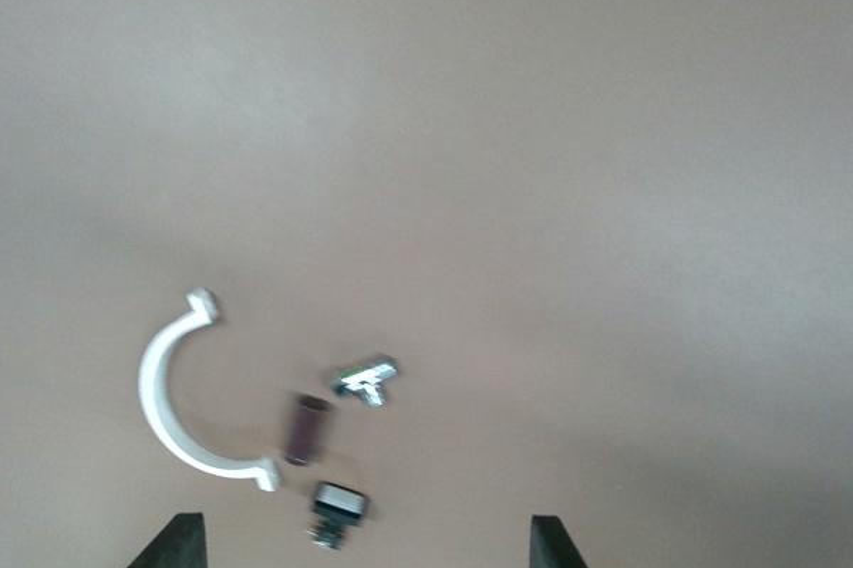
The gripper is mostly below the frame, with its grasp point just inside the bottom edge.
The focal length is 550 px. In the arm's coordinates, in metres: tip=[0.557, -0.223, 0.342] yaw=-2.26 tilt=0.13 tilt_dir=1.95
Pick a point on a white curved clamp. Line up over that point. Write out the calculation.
White curved clamp: pixel (165, 425)
Going straight down, the gripper lands at: (415, 329)
Error right in the image ≈ -0.241 m
Error up in the image ≈ -0.090 m
Image right, in the arm's axes = (cos(yaw), sin(yaw)) = (cos(-2.26), sin(-2.26)) = (-0.636, -0.772)
Image up, in the arm's axes = (-sin(yaw), cos(yaw)) = (0.772, -0.636)
Move = error right × image right + error up × image up = -0.241 × (-0.636, -0.772) + (-0.090) × (0.772, -0.636) = (0.084, 0.243) m
Target = tip + move = (0.557, -0.223) + (0.084, 0.243) = (0.641, 0.020) m
Length of the move = √(0.084² + 0.243²) = 0.257 m
Lined up to begin with (within 0.02 m)? 0.257 ≥ 0.02, so no
